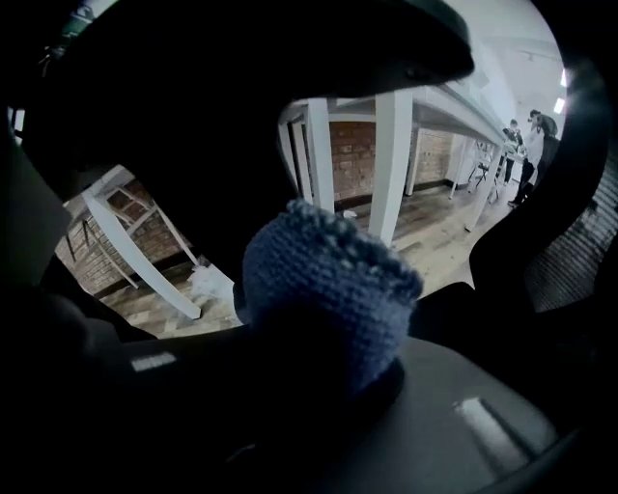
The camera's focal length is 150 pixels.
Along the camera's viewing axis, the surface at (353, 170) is 1.058 m out.
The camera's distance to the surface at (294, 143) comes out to 0.765 m.
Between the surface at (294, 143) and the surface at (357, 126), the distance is 0.502 m.
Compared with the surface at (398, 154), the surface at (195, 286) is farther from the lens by 0.483 m.
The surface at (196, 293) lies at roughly 0.723 m from the camera.
